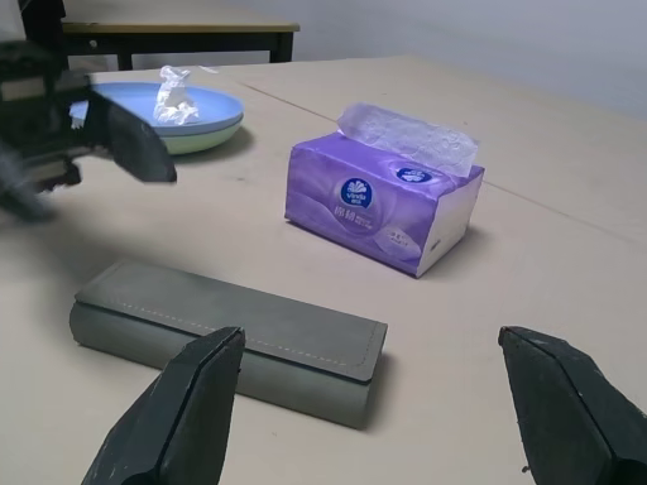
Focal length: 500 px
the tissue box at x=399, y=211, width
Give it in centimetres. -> 7.5 cm.
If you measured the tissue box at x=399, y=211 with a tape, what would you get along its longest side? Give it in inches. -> 5.6 in.
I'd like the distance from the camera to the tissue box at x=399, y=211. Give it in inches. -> 13.2 in.
